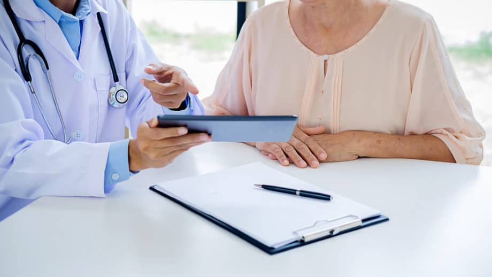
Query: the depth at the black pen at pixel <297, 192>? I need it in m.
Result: 1.219 meters.
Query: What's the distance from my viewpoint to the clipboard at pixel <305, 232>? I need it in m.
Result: 1.085 meters.
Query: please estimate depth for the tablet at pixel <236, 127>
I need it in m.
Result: 1.113 meters.
